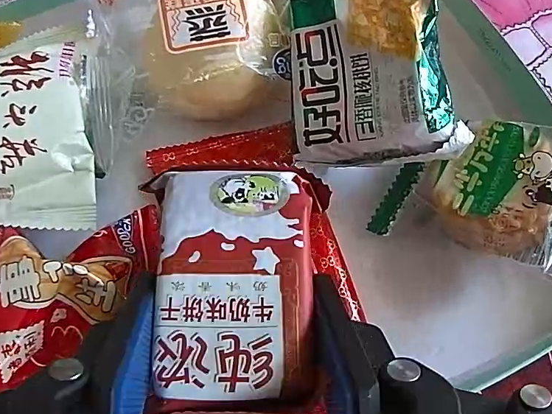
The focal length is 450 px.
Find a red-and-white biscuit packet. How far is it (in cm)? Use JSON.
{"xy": [221, 295], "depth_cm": 10.6}
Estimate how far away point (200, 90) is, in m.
0.155
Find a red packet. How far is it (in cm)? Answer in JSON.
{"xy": [15, 309], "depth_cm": 11.2}
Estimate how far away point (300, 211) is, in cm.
11.6
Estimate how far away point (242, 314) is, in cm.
10.2
